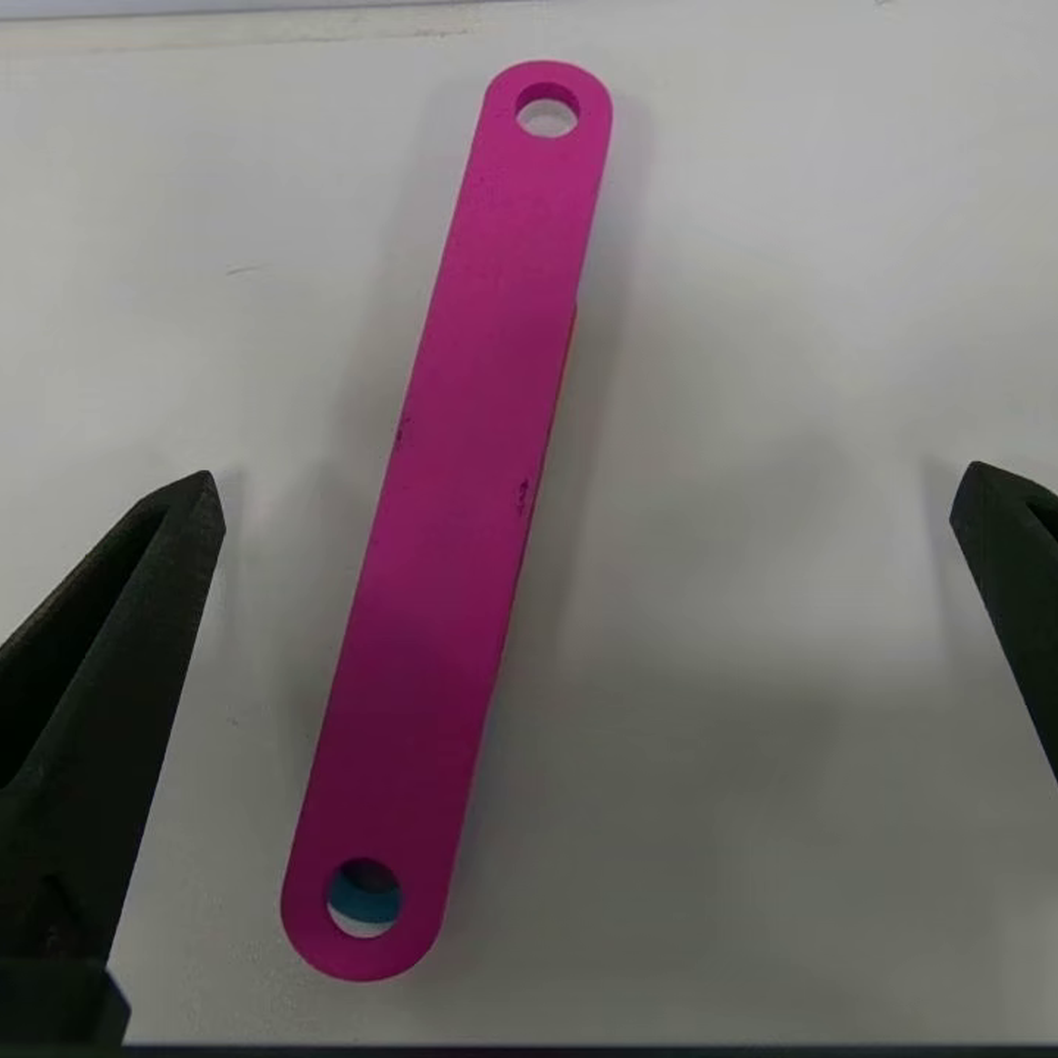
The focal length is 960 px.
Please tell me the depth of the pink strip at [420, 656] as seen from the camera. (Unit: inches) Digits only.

4.9

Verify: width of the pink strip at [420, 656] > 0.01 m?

yes

